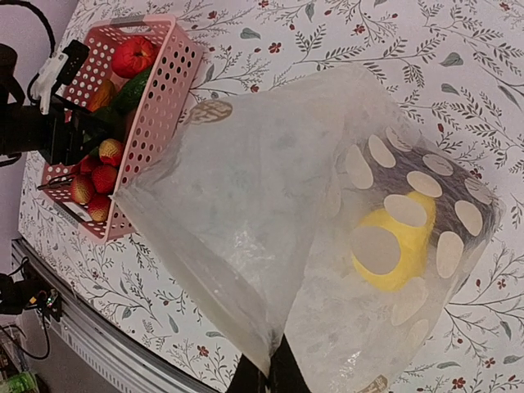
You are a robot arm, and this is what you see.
Question: In a horizontally flipped print of this photo, which half, right or left, should you tell a friend to check for the green fruit at (128, 97)?
Answer: right

Question: If the wrist camera were remounted upside down, on which side of the gripper would the red round fruit at (135, 55) show up in its photos, right or left?
Answer: right

